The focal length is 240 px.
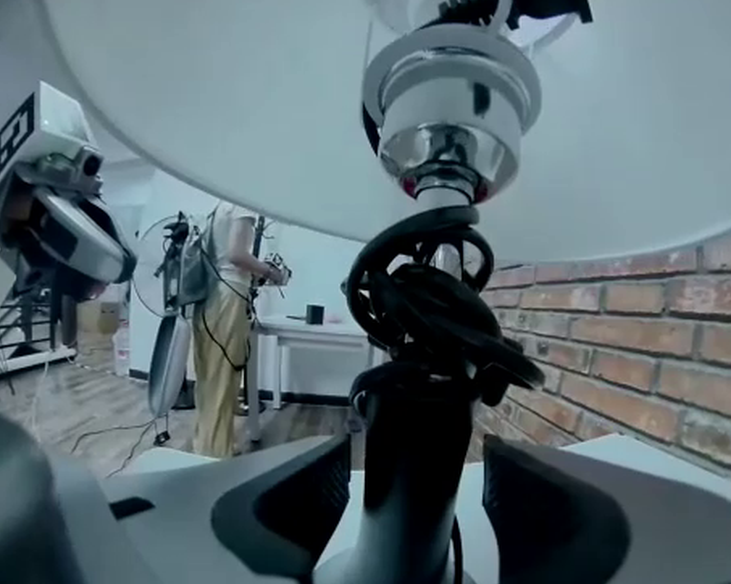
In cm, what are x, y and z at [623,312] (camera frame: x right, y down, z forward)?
(39.5, 2.3, 24.6)

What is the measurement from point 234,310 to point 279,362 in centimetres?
102.5

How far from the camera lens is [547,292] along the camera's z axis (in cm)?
43.6

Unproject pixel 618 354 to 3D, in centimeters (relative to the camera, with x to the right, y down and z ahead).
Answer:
(38.6, 9.1, 24.2)

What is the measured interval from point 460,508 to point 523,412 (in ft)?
1.408

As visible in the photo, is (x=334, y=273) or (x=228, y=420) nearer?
(x=228, y=420)

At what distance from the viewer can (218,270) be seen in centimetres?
99.4

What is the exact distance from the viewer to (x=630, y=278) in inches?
9.51

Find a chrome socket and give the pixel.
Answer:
[451, 102]

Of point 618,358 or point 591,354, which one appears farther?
point 591,354

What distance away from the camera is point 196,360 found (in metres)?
0.980

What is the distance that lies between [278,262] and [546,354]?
3.831 ft

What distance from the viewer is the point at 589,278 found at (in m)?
0.325

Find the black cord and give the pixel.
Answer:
(420, 296)

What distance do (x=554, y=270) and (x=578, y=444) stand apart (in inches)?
14.28

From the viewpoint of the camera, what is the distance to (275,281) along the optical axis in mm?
1200

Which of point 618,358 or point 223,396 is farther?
point 223,396

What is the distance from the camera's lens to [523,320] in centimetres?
50.5

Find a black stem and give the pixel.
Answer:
(412, 450)

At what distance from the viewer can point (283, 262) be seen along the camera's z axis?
123.0 cm

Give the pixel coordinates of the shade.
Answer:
(228, 95)
